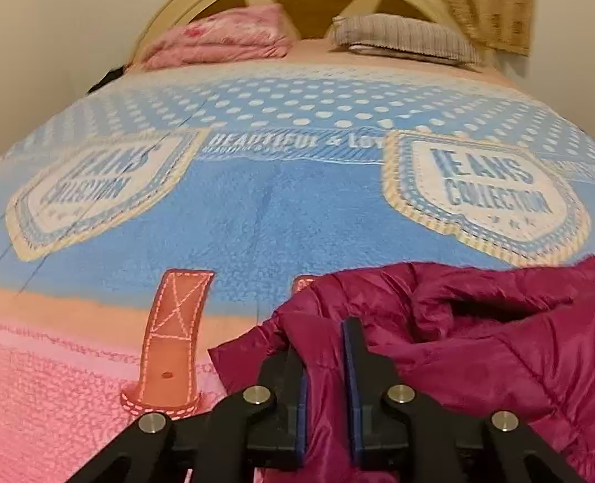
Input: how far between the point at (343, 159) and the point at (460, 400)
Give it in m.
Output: 0.377 m
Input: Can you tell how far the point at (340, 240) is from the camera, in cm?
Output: 32.9 cm
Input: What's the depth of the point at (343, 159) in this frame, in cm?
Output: 45.6 cm
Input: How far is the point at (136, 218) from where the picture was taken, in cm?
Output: 35.5 cm
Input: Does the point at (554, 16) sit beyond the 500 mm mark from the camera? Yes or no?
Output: yes
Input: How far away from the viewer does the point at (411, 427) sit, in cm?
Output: 6.4 cm
